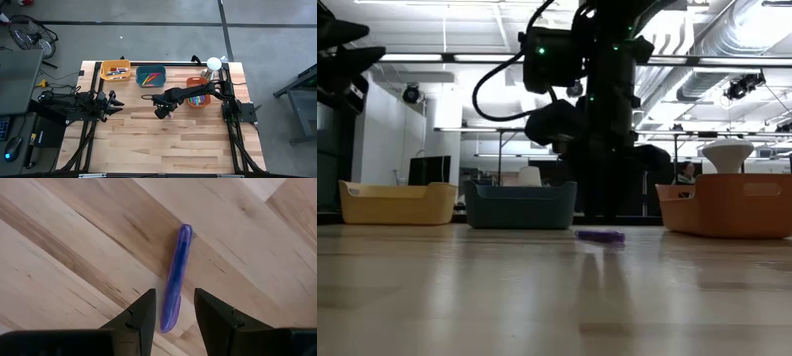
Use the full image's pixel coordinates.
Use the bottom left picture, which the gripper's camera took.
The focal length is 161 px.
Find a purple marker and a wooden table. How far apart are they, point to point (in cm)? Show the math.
Purple marker: at (177, 277), depth ≈ 12.4 cm
Wooden table: at (74, 252), depth ≈ 13.2 cm
Gap in the image plane ≈ 8.6 cm
Depth gap = 13.2 - 12.4 = 0.8 cm
Distance = sqrt(gap in the image plane^2 + depth gap^2) = sqrt(8.6^2 + 0.8^2) = 8.6 cm
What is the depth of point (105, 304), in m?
0.14
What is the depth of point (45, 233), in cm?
12.9
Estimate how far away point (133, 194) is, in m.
0.11
